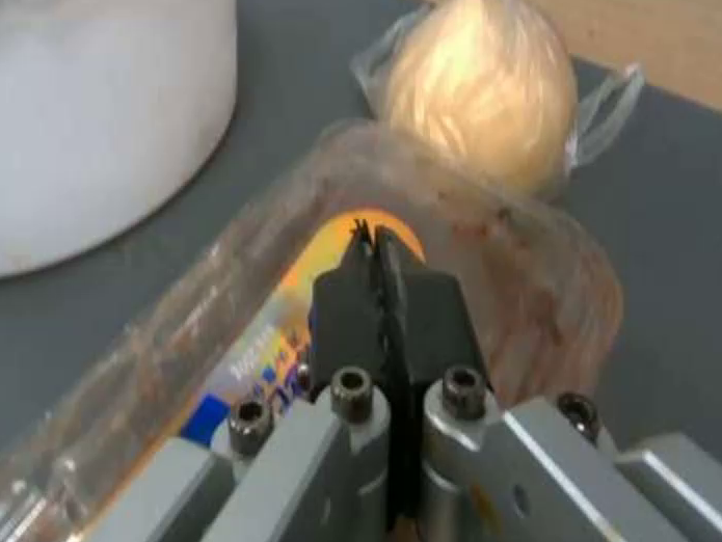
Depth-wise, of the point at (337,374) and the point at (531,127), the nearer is the point at (337,374).
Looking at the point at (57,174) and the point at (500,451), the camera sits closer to the point at (500,451).
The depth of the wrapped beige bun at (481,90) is 18.9cm.
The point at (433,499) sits 9.2cm from the camera.
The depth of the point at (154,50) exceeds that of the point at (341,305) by 7.7cm.
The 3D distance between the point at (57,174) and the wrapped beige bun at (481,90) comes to 16.2cm.
